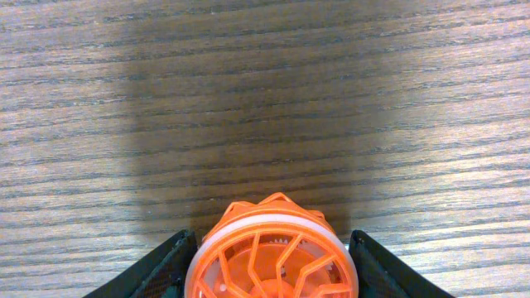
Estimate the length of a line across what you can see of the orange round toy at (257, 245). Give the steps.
True size ≈ 4.0 cm
Edge pixels: (201, 245), (343, 245)
Apparent size = 343 − 201 = 142 px
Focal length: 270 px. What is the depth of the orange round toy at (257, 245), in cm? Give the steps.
Distance = focal length × true size / apparent size = 270 × 4.0 / 142 = 7.6 cm
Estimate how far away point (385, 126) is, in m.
0.09
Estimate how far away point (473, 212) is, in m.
0.10
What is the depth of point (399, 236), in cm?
10.3
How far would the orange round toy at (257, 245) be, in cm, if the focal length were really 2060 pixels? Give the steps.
Distance = focal length × true size / apparent size = 2060 × 4.0 / 142 = 58.0 cm
